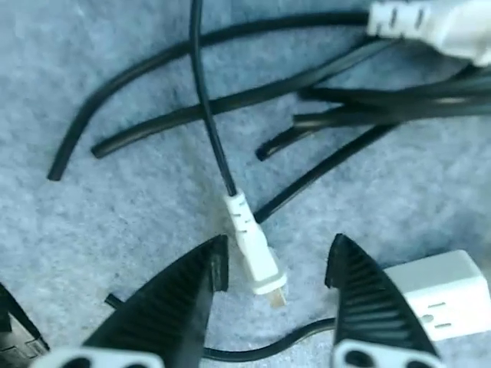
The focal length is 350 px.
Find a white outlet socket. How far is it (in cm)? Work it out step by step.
Location: (437, 296)
Opposite edges: (430, 256), (451, 337)
Size in pixels = √((451 − 430)² + (337 − 256)²) = 84 px
Physical size ≈ 3.5 cm
Depth = focal length × physical size ÷ size in pixels = 350 × 3.5 ÷ 84 = 14.6 cm
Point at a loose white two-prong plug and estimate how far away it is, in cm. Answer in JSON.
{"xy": [253, 246], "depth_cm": 14.2}
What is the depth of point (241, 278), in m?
0.16
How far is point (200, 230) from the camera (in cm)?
15.3
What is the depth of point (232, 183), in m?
0.14
